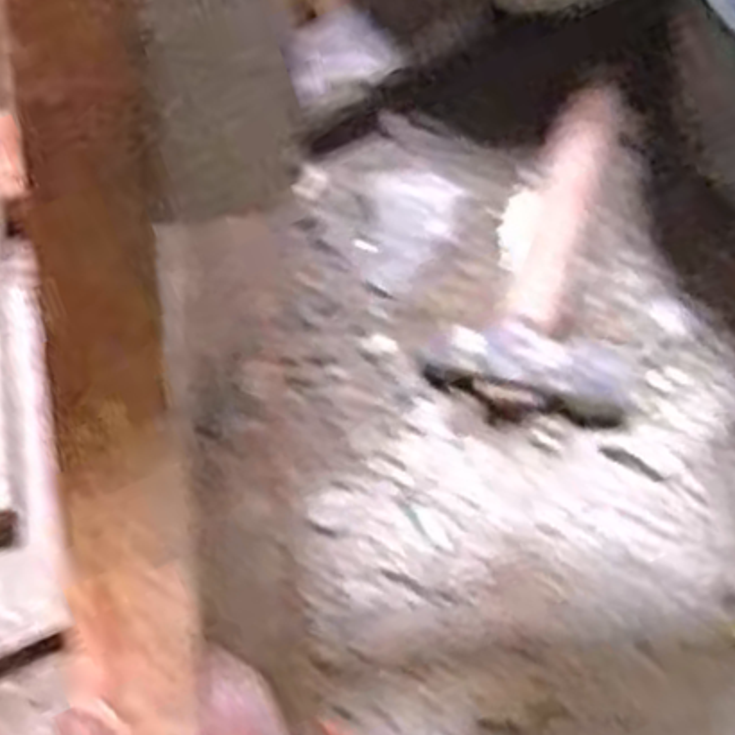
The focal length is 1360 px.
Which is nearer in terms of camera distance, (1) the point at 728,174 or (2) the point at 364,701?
(2) the point at 364,701

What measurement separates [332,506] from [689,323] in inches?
8.81

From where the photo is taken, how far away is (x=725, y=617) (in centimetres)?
70.1

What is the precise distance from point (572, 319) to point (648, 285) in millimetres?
53

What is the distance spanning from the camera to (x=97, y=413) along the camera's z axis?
13.43 inches

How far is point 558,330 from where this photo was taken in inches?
29.44

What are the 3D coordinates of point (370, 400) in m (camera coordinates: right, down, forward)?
(0.001, 0.018, 0.737)

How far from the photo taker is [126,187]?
1.074 ft

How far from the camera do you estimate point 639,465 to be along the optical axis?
0.723 meters

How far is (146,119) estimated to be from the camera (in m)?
0.322

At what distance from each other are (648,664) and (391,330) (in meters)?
0.226

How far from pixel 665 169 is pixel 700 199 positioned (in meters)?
0.026

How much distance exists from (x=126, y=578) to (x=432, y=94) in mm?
513

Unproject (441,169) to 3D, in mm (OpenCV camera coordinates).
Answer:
(43, -114, 786)

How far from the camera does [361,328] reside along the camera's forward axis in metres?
0.755

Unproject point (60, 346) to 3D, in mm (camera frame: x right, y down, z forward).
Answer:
(-76, -5, 335)

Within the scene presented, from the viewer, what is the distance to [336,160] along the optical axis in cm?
79.2

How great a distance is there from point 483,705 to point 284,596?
11.4 centimetres

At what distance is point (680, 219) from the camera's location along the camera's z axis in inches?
30.53
